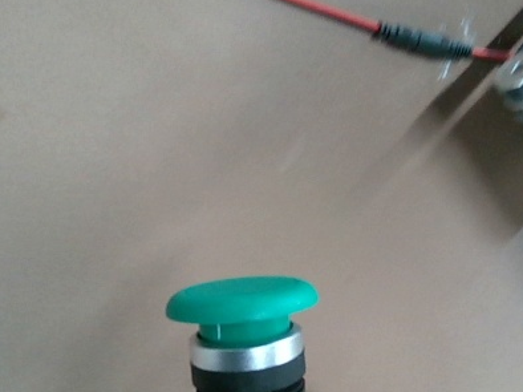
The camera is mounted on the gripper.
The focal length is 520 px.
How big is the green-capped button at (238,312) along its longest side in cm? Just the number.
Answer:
3.5
